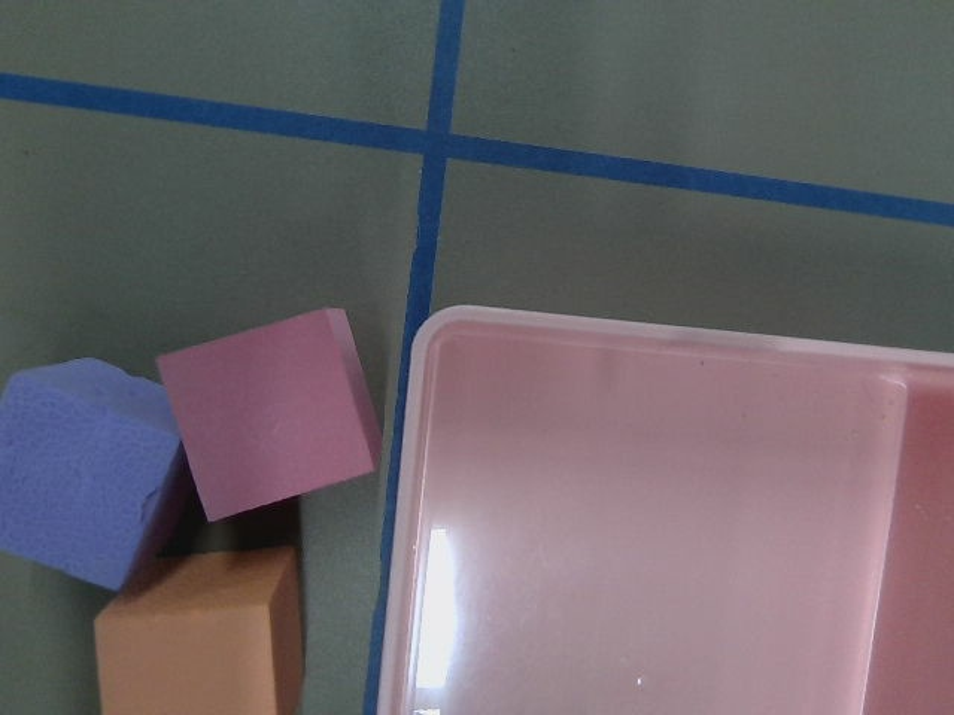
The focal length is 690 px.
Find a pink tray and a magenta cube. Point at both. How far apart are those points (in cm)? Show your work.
Pink tray: pixel (658, 520), depth: about 31.2 cm
Magenta cube: pixel (273, 408), depth: about 23.6 cm
Offset across the image: about 16.2 cm
Depth offset = 31.2 - 23.6 = 7.6 cm
Distance = sqrt(offset across the image^2 + depth offset^2) = sqrt(16.2^2 + 7.6^2) = 17.9 cm
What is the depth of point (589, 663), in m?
0.315
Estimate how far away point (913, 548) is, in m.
0.310
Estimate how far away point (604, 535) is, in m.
0.310
